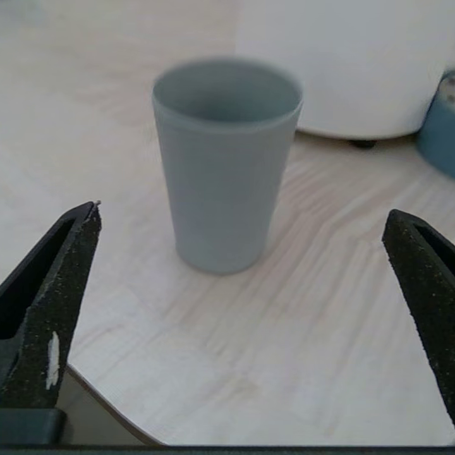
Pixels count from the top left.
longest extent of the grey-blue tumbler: 0.137 m
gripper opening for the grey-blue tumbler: 0.073 m
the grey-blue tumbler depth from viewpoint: 0.216 m
